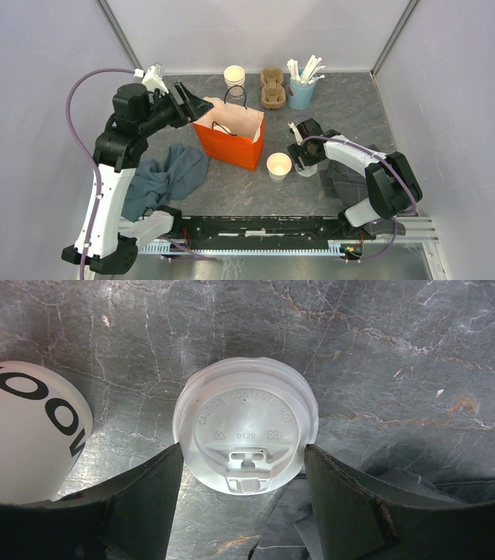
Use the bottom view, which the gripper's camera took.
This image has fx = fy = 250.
Input: Width across the round white plastic sip lid at (245, 426), please. A rough figure will do.
Output: 8 centimetres
Input: distance camera the round white plastic sip lid at (245, 426)
A rough figure will do.
Output: 14 centimetres
